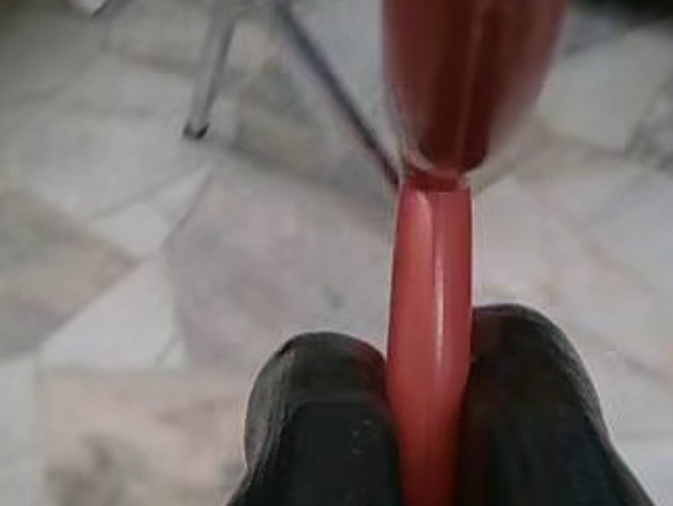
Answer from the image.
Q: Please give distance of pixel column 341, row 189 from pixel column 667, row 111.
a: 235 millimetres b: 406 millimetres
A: b
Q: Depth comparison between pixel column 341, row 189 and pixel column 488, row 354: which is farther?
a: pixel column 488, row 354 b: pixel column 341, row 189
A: b
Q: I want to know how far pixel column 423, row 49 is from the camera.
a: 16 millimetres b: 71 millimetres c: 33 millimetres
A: b
